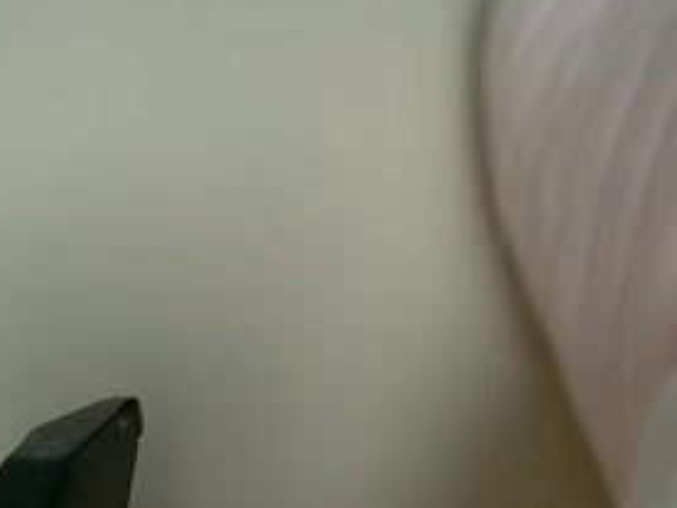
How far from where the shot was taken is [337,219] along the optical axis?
22.1 cm

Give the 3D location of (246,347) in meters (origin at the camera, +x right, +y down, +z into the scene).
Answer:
(-0.020, 0.020, 0.203)

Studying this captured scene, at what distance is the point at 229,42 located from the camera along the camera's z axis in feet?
0.784

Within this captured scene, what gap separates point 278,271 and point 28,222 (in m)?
0.055

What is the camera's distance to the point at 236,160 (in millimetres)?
224

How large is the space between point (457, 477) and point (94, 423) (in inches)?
4.12

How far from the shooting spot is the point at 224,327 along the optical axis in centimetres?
20.4

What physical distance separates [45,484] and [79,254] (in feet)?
0.390

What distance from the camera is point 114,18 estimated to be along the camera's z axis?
0.237 meters

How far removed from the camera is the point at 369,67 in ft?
0.794

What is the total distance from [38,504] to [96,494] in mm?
14

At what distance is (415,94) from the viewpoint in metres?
0.240

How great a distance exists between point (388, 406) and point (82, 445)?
0.350ft

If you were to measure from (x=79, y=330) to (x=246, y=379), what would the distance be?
36 millimetres

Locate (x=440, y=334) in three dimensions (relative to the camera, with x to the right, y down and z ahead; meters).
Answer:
(0.022, 0.018, 0.211)

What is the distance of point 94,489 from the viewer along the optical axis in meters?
0.103

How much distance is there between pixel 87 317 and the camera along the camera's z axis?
7.91 inches

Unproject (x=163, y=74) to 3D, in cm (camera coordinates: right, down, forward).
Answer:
(-4.2, -4.2, 23.2)
